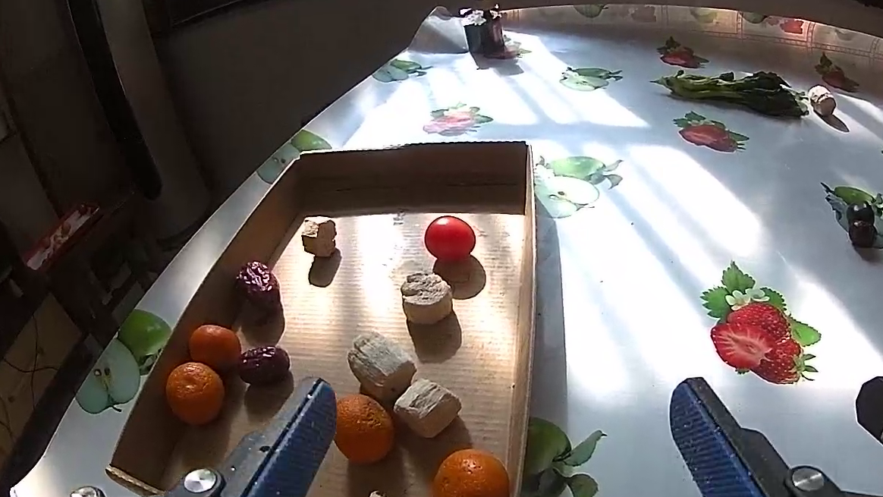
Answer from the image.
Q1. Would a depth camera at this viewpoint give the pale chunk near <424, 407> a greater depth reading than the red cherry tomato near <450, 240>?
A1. no

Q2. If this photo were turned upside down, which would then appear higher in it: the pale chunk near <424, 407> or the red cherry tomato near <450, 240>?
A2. the pale chunk

